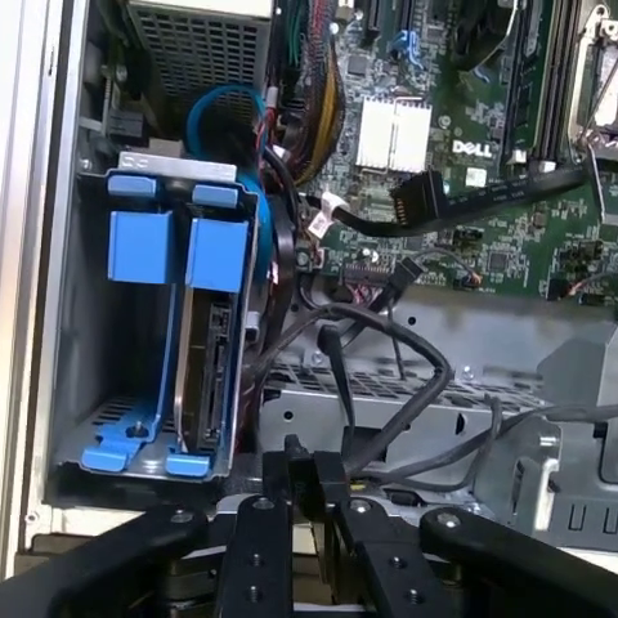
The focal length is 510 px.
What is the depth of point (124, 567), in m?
0.095
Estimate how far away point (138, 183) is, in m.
0.185
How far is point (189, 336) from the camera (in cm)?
20.0
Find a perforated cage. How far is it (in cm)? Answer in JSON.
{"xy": [207, 44], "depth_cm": 20.1}
